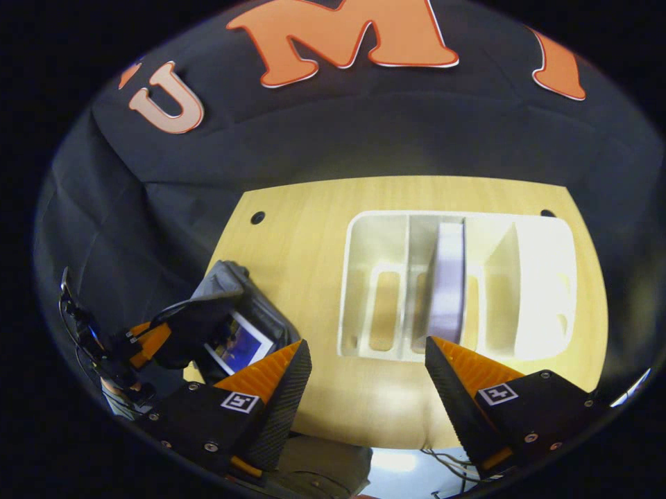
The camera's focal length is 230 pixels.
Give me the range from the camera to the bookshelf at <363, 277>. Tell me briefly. Close to 0.41 m.
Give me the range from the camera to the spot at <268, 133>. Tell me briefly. Close to 0.48 m.
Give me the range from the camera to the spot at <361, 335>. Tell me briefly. Close to 0.40 m.
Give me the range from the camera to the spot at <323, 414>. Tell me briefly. Close to 0.34 m.
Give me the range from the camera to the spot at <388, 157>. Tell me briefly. Close to 0.52 m.
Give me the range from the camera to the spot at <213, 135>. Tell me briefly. Close to 0.47 m.
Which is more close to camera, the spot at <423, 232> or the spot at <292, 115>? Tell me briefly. Looks like the spot at <423, 232>.
